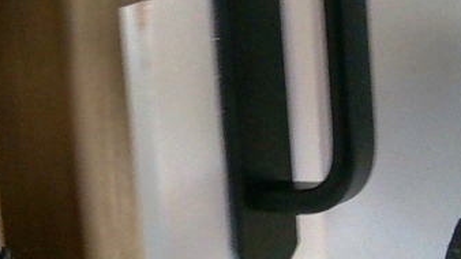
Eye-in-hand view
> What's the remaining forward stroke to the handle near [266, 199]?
3.8cm
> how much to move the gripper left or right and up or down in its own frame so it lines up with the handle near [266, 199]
Right 1.7cm; down 2.0cm
